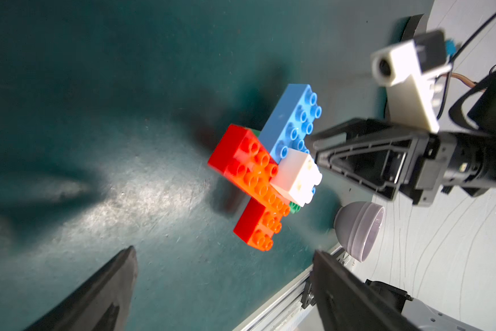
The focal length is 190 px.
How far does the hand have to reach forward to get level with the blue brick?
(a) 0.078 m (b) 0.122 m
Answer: (a) 0.078 m
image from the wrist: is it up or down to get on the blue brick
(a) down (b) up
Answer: (b) up
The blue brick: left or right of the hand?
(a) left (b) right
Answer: (b) right
